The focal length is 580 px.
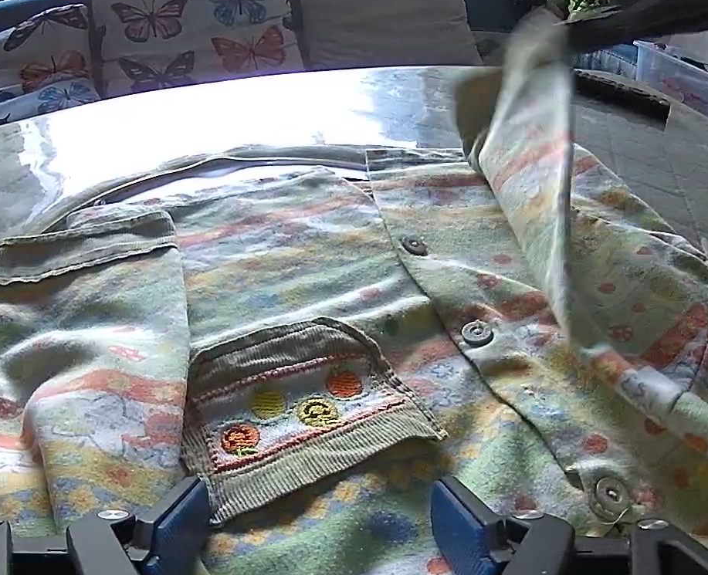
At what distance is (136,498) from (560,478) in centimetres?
12.7

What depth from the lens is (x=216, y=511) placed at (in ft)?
0.501

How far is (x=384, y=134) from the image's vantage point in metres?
0.414

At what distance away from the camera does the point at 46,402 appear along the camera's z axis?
0.548ft

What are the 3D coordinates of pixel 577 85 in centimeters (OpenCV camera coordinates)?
(25.8, -23.8, 60.3)

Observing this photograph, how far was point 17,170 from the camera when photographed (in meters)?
0.357

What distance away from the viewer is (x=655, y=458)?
0.172m

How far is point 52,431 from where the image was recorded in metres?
0.156

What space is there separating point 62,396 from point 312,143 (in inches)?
10.61

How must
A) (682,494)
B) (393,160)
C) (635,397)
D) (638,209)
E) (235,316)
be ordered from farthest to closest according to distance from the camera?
(393,160)
(638,209)
(235,316)
(635,397)
(682,494)

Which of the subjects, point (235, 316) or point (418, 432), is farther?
point (235, 316)

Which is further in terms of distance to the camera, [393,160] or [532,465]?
[393,160]

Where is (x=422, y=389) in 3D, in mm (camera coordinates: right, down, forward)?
(25, 36, 204)

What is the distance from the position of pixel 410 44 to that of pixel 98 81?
0.974 meters

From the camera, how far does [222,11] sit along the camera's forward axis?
153.4 centimetres

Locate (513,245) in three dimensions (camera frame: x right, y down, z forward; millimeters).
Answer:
(83, -23, 293)

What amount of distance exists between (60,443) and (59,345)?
0.062m

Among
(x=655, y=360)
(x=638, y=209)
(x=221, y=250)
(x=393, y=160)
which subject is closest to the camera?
(x=655, y=360)

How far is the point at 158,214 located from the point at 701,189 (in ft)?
1.316

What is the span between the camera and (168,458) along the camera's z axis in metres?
0.159

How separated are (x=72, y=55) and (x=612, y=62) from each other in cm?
166.7

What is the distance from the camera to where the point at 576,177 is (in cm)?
36.2
